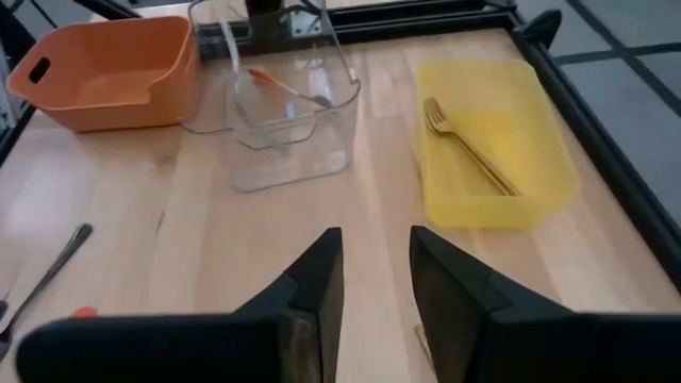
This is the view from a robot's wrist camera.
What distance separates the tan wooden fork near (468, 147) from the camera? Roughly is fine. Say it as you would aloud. Thirty-nine centimetres.
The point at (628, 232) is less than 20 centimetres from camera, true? No.
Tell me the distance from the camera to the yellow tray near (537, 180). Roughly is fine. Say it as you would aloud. Thirty-five centimetres.
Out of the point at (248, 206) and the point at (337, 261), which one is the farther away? The point at (248, 206).
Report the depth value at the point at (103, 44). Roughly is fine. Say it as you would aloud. Forty-nine centimetres.
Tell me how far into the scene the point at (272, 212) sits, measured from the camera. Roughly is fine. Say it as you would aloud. Thirty-seven centimetres.
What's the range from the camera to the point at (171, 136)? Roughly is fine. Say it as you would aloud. Forty-five centimetres.
